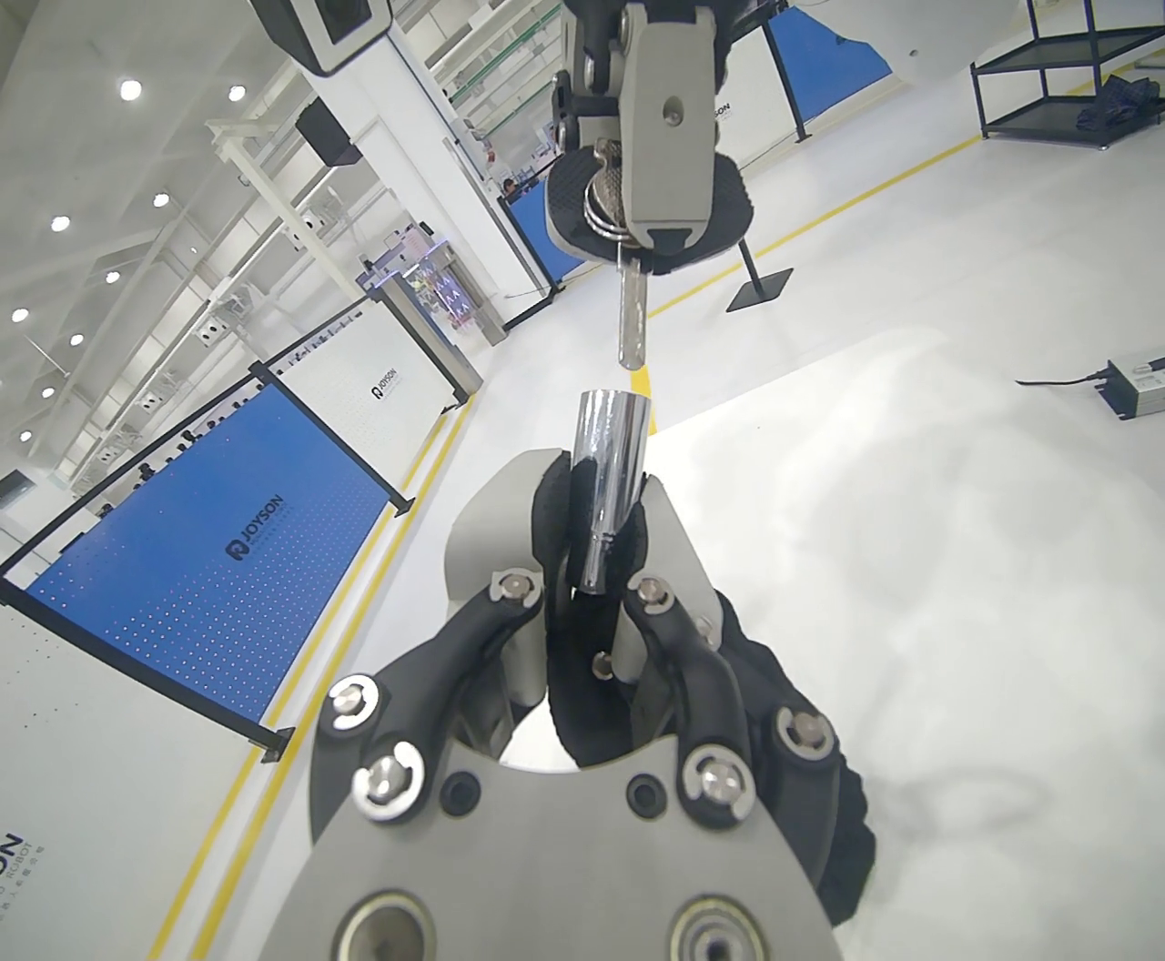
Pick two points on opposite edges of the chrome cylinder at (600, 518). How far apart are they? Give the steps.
Physical size ≈ 5.0 cm
Edges: (591, 594), (617, 390)
Apparent size = sqrt((617 - 591)^2 + (594 - 390)^2) = 206 px
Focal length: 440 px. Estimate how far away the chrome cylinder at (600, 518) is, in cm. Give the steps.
Depth = focal length * physical size / apparent size = 440 * 5.0 / 206 = 10.7 cm
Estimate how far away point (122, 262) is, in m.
4.805
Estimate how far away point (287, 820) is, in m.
1.406
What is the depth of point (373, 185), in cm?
493.6
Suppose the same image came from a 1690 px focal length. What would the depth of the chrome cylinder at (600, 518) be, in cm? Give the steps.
Depth = focal length * physical size / apparent size = 1690 * 5.0 / 206 = 41.0 cm
